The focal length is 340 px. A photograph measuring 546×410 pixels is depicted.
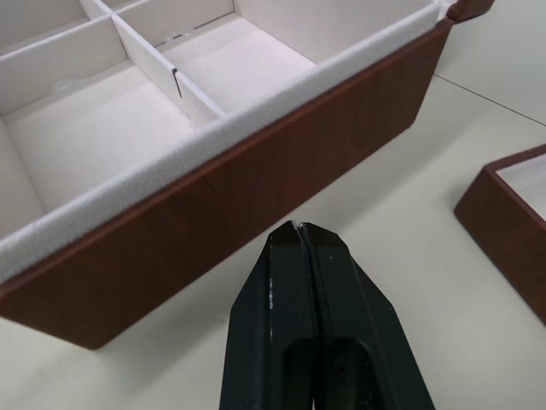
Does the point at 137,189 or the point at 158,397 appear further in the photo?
the point at 158,397

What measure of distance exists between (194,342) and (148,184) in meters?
0.062

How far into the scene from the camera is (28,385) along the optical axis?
0.360 ft

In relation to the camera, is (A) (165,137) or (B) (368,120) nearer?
(B) (368,120)

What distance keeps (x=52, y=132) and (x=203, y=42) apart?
0.328 feet

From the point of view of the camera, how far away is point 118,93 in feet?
0.599

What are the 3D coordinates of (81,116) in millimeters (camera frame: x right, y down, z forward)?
(-100, -46, 174)

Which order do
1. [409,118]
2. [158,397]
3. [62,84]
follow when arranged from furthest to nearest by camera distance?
[62,84] → [409,118] → [158,397]

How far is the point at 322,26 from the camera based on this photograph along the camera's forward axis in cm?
16.6

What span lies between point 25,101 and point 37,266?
142 millimetres

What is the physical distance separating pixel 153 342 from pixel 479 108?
0.191m

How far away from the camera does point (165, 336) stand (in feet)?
0.386

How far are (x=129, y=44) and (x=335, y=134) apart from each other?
132 mm

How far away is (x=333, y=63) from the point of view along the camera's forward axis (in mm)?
103

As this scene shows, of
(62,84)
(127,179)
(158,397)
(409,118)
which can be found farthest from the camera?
(62,84)

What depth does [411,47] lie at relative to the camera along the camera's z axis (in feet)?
0.399

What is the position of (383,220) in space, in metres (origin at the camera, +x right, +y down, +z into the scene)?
(0.047, 0.007, 0.140)

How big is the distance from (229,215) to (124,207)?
38 millimetres

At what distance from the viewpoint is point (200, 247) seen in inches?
4.50

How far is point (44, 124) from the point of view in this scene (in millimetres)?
172

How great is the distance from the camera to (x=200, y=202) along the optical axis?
0.098 meters

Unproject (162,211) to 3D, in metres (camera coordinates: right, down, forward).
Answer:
(-0.029, 0.002, 0.089)

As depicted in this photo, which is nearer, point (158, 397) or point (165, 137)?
point (158, 397)
